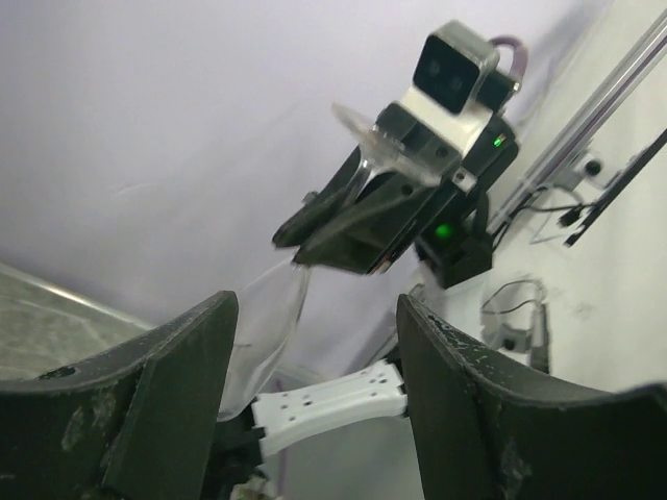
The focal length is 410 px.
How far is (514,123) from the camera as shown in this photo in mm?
709

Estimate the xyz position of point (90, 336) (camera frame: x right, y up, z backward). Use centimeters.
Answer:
(-38.2, -13.3, -63.8)

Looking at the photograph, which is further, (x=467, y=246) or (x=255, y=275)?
(x=255, y=275)

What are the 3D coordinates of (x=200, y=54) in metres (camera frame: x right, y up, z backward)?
(-0.187, 0.281, -0.574)

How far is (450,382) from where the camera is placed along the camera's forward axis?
0.290 feet

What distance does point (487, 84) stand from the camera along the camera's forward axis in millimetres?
250

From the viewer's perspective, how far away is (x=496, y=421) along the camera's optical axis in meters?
0.07

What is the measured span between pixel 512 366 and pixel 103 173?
0.70m

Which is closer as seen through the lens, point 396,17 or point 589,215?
point 589,215

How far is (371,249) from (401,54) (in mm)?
457

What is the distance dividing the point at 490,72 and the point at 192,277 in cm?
62.3

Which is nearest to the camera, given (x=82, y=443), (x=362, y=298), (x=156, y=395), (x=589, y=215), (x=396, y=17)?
(x=82, y=443)

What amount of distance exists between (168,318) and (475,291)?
1.915ft

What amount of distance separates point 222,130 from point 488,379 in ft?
2.04

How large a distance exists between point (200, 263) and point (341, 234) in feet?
1.79

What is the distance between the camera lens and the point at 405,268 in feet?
2.51

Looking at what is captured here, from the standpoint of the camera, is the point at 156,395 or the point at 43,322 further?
the point at 43,322

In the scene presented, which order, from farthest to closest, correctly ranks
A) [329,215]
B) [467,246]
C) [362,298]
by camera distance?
[362,298] → [467,246] → [329,215]

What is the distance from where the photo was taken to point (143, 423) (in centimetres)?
7.9

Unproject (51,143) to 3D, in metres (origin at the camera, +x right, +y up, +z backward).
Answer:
(-0.427, 0.167, -0.614)

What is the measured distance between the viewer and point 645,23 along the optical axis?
67.1 cm

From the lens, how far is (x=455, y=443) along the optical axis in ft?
0.28

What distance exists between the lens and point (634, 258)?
2.889ft
